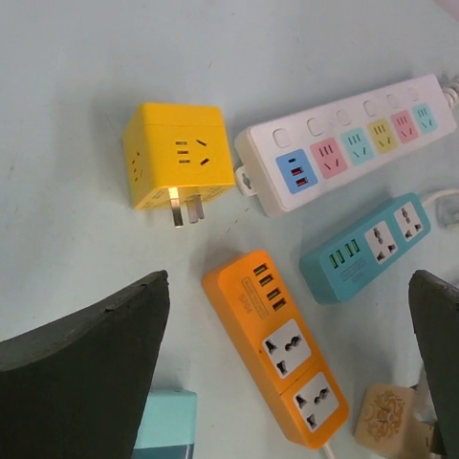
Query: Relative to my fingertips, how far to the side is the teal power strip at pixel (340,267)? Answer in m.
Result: Best guess: 0.05m right.
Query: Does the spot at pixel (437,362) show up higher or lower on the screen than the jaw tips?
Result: In the camera image, the spot at pixel (437,362) appears lower than the jaw tips.
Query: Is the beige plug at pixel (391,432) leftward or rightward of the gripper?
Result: Pretty sure it's right.
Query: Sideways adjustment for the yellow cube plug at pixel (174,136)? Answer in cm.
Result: Just about 8cm left.
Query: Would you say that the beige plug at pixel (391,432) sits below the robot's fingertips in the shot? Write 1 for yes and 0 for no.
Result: 1.
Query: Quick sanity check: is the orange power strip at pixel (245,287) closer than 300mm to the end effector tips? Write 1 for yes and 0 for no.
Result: 1
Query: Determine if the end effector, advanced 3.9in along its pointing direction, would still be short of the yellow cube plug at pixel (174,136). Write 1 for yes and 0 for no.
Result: 1
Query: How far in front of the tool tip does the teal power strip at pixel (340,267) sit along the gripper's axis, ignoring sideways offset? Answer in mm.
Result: 127mm in the pointing direction.
